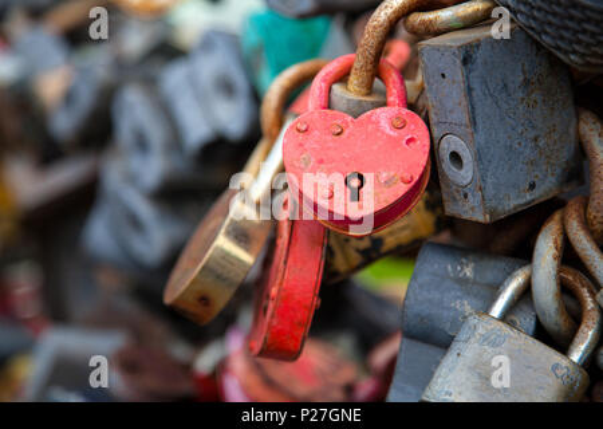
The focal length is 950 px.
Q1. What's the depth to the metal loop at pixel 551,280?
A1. 11.8 inches, roughly.

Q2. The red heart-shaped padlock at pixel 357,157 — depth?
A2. Somewhere near 12.0 inches.

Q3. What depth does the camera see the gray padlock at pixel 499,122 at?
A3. The depth is 12.2 inches.

